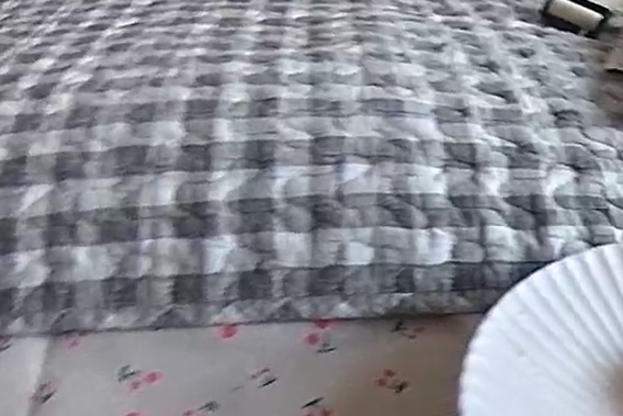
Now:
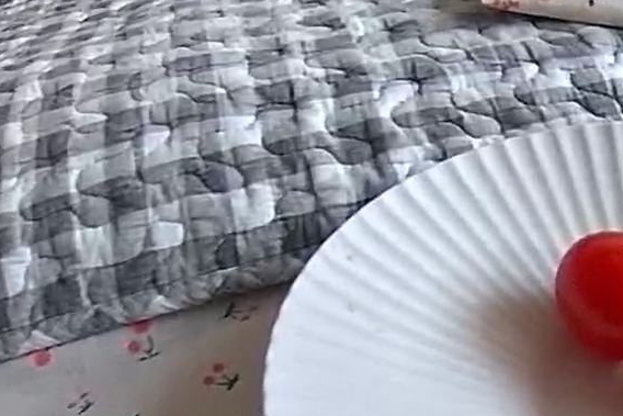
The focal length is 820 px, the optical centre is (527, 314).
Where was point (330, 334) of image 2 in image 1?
[502, 371]
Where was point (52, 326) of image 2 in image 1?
[244, 307]
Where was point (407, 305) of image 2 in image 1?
[559, 359]
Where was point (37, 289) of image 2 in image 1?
[235, 273]
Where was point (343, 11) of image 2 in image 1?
[514, 84]
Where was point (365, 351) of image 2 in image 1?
[528, 390]
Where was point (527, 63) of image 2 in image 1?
out of view
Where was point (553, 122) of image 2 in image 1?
out of view
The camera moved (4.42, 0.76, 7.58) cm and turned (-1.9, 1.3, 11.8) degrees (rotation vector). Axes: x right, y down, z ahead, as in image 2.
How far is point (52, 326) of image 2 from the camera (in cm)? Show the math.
Match in image 1: (244, 307)
Lens distortion: too large to triangulate
Depth ≈ 26.8 cm
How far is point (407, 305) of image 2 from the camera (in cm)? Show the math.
Match in image 1: (559, 359)
Lens distortion: small
Corrected for the turn = (559, 359) rotated by (1.9, -1.3, -11.8) degrees = (546, 326)
Shift in x = 546 − 407 = 139 px
Pixels from centre = 546 − 527 = 19 px
Depth = (focal length × move right − pixels from centre × move ahead) ÷ shift = (820 × 4.42 − 19 × 7.58) ÷ 139 = (3624.4 − 144.02) ÷ 139 = 3480.38 ÷ 139 = 25.0 cm
